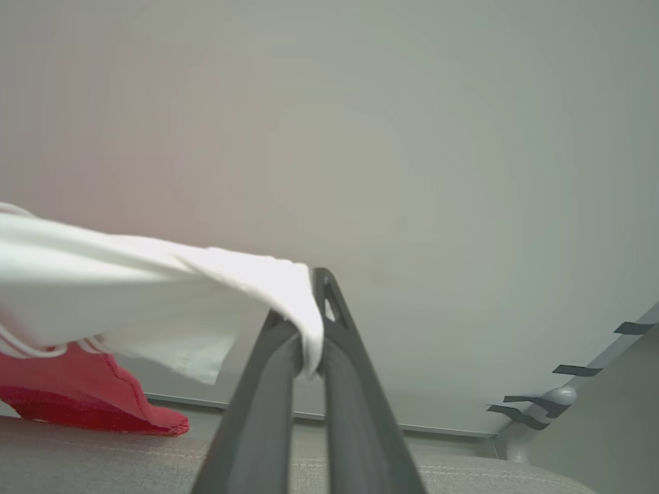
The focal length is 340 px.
Which one is more distant from the lens: the surface at (474, 253) or the pale wall at (408, 136)?
=> the surface at (474, 253)
which is deeper the surface at (499, 169) or the surface at (47, 82)
=> the surface at (499, 169)
how far the pale wall at (408, 136) from the surface at (274, 70)
Answer in cm.
=> ~11.2cm
what depth is the surface at (336, 193) at
Answer in cm.
=> ~29.6cm
The surface at (274, 70) or the surface at (546, 254), which one's closer?
=> the surface at (274, 70)
I'm wondering how far the surface at (499, 169) is from the surface at (336, 193). Answer in cm.
=> ~13.5cm
From the surface at (546, 254), how far is the surface at (474, 253) (cm)?
=> ~7.3cm
